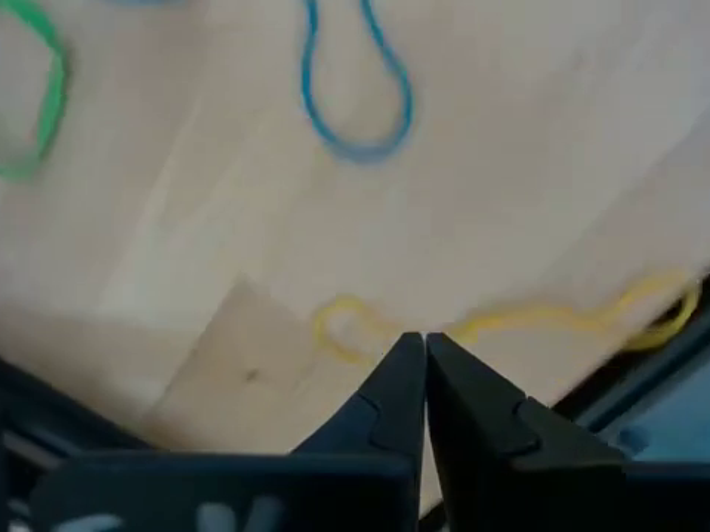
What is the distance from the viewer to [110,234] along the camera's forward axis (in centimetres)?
19.1

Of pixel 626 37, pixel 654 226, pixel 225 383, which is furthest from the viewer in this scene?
pixel 225 383

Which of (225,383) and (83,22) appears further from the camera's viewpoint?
(225,383)

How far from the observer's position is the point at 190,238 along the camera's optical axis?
188mm

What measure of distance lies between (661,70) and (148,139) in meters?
0.18

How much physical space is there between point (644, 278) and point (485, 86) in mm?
94

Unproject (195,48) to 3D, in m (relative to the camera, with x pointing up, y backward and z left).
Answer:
(0.073, -0.161, 0.053)

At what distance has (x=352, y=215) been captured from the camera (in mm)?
179

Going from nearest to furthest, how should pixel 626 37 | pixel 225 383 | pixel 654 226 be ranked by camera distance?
pixel 626 37
pixel 654 226
pixel 225 383

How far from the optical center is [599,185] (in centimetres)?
16.7

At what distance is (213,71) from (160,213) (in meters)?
0.06

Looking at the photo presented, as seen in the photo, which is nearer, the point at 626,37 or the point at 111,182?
the point at 626,37

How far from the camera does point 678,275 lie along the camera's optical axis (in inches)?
6.93

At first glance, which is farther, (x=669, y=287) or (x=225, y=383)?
(x=225, y=383)

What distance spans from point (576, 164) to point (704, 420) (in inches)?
4.93

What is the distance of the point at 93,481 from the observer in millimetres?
36

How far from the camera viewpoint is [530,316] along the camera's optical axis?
18.7 centimetres

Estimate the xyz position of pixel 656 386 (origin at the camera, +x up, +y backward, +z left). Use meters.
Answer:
(-0.049, -0.189, -0.122)

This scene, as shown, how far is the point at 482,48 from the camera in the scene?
0.15 meters

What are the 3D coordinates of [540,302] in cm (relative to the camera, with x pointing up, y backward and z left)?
(-1.4, -18.4, -7.2)

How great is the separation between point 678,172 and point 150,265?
200 mm

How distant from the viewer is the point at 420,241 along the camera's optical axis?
0.590 feet

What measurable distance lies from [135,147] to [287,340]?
9.5 centimetres
